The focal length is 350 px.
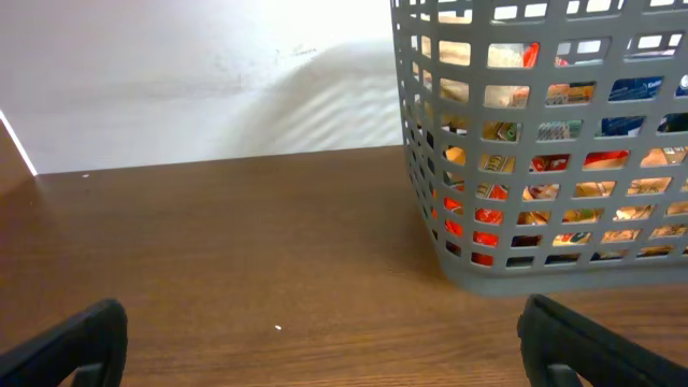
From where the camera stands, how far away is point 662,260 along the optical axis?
28.1 centimetres

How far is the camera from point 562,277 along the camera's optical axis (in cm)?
29.7

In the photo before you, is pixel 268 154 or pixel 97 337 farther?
pixel 268 154

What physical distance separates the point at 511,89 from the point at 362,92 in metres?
0.396

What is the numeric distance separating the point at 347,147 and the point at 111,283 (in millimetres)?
402

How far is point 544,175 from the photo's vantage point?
0.225 metres

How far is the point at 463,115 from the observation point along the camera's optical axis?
0.219m

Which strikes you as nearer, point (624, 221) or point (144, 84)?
point (624, 221)

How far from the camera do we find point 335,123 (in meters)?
0.601

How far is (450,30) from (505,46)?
3.2 centimetres

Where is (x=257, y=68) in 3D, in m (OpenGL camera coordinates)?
(-0.139, 0.200, -0.553)

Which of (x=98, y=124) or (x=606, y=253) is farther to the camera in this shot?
(x=98, y=124)

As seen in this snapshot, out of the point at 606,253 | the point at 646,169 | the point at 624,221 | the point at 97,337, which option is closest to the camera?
the point at 97,337

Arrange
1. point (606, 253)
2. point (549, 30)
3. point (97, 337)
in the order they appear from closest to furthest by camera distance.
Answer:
point (97, 337)
point (549, 30)
point (606, 253)

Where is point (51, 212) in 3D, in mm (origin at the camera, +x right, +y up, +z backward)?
(-431, -26, -507)

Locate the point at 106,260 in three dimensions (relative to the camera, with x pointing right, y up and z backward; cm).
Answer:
(-27.6, -7.7, -40.1)

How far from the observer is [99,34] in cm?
51.9

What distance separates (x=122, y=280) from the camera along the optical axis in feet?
1.215

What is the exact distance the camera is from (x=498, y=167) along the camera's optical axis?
0.766 feet

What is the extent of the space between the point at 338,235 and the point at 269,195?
14.6 cm

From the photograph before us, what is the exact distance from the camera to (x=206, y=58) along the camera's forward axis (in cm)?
54.2

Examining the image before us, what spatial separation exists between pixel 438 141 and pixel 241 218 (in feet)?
0.971

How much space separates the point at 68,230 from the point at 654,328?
0.646 metres
